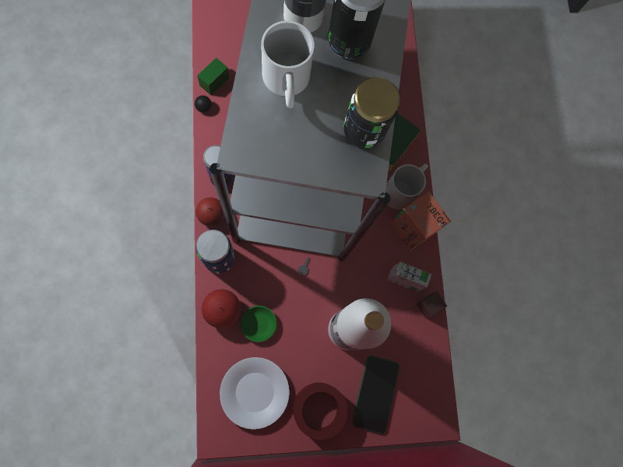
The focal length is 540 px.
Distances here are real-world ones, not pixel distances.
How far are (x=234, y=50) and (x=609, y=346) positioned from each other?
1590 mm

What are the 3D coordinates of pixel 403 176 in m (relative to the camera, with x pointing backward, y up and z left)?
(-1.233, 0.130, -0.210)

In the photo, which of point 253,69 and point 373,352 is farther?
point 373,352

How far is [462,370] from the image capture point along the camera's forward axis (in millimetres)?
1835

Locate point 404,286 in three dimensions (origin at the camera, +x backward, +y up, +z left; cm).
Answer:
(-121.2, -11.9, -20.8)

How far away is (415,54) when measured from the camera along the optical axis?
134.7 cm

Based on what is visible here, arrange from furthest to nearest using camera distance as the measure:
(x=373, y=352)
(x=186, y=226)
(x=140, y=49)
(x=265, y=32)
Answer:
(x=140, y=49), (x=186, y=226), (x=373, y=352), (x=265, y=32)

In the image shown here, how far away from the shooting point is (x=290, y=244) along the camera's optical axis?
1203 mm

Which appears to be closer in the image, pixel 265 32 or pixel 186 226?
pixel 265 32

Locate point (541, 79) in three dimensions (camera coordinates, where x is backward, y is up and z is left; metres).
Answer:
(-2.106, 0.600, -0.892)

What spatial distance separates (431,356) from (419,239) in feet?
0.861

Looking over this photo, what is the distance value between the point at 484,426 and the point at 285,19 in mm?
1510

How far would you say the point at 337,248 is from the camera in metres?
1.209

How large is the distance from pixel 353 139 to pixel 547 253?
144.4 cm

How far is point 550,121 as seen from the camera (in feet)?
6.787

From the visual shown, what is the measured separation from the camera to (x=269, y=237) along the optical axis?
1203mm

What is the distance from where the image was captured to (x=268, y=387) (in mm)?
1141

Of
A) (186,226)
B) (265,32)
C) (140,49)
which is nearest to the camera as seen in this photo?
(265,32)

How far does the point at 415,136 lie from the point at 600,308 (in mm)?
1138

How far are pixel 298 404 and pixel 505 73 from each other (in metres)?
1.594

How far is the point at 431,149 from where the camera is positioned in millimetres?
2006

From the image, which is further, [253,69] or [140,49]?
[140,49]

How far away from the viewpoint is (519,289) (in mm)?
1913
